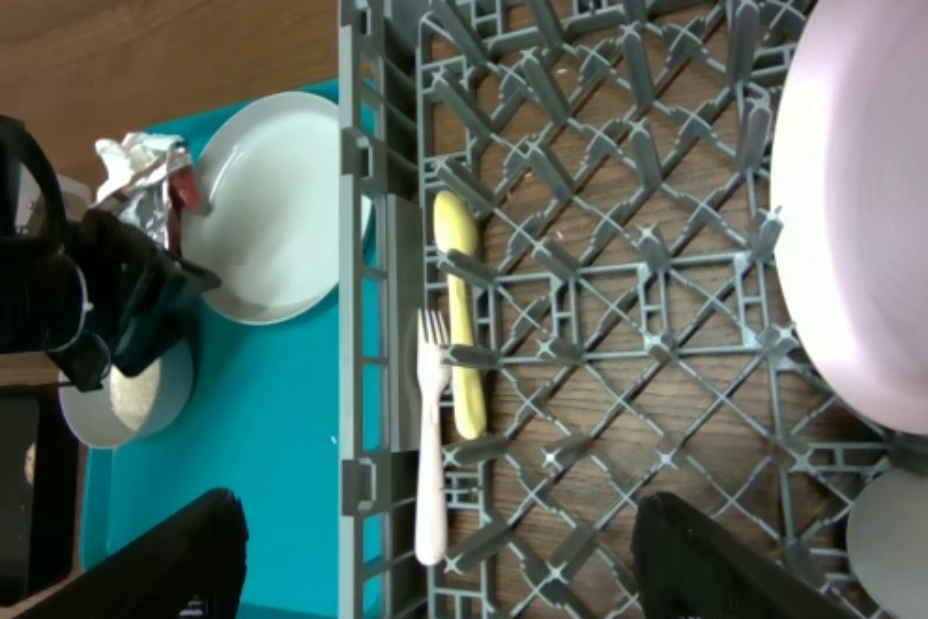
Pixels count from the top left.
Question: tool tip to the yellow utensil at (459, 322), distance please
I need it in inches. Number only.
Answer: 11.3

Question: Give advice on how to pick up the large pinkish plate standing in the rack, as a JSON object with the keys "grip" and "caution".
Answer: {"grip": "pinch the exposed rim and lift it straight out of the rack", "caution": "avoid knocking it against the rack's prongs or the neighbouring dish"}

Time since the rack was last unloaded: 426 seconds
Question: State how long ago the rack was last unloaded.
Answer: 426 seconds

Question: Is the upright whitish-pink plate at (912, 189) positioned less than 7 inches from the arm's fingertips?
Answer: no

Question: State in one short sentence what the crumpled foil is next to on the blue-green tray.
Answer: The crumpled foil is next to a white plate.

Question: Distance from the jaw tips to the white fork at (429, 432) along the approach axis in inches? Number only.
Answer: 9.5

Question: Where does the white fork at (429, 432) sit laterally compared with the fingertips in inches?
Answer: 0.3 to the left

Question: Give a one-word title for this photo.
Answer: Dishes

